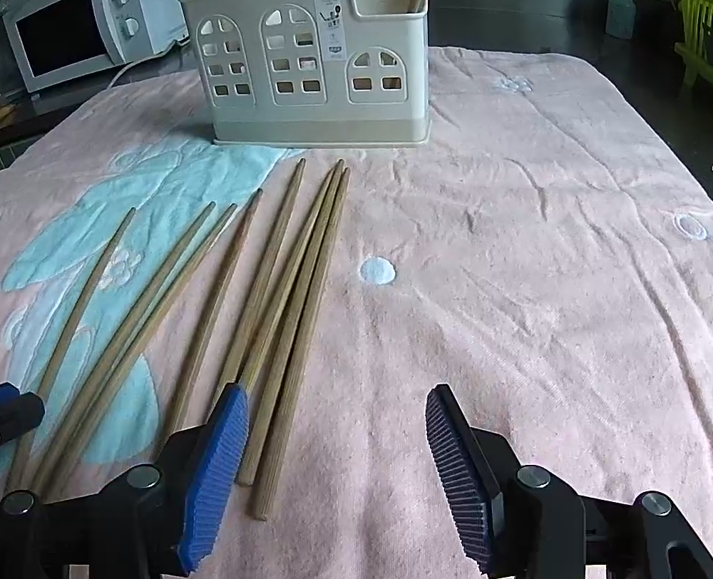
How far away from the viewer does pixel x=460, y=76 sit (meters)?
0.455 meters
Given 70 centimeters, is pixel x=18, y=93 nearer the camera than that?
nope
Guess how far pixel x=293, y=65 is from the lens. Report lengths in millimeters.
303 millimeters
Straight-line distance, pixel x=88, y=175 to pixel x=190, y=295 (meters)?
0.245 meters
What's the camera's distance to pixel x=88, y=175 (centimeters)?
37.0 centimeters
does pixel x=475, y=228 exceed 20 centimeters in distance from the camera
yep
